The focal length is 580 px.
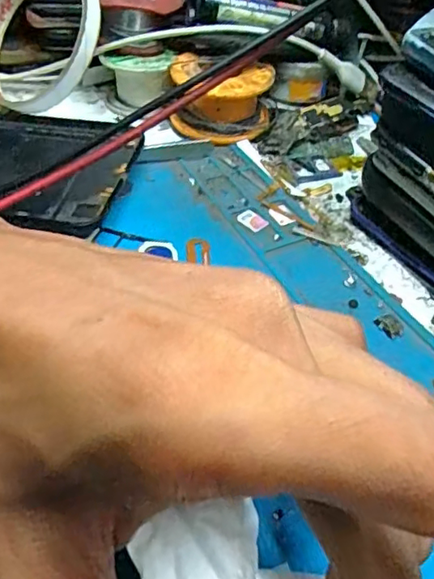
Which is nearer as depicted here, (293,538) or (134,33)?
(293,538)

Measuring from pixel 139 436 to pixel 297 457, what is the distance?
0.022m

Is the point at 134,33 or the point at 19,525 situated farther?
the point at 134,33

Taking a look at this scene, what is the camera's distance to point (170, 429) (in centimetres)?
8.3

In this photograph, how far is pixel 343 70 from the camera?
1.039ft

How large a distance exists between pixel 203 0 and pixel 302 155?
0.096 metres

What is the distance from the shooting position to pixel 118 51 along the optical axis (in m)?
0.307

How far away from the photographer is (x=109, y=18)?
299 millimetres

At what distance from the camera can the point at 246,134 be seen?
0.979 ft

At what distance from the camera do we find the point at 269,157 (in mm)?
289

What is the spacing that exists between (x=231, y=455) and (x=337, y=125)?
26.4 centimetres

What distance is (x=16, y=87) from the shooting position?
1.106 ft

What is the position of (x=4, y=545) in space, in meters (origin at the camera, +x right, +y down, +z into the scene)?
(-0.036, 0.043, 0.105)

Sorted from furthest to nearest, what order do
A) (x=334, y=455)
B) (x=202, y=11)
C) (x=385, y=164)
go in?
1. (x=202, y=11)
2. (x=385, y=164)
3. (x=334, y=455)

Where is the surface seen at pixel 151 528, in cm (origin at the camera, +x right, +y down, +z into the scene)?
(-1.3, 4.8, 12.6)

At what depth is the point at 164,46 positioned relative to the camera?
0.993 ft

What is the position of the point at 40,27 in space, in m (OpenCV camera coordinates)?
(-0.105, -0.155, 0.330)

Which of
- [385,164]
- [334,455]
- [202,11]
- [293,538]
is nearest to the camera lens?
[334,455]

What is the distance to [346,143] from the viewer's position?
0.300 m

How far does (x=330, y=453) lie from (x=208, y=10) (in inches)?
10.73

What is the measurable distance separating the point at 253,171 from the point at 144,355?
0.673ft

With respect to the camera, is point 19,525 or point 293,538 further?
point 293,538
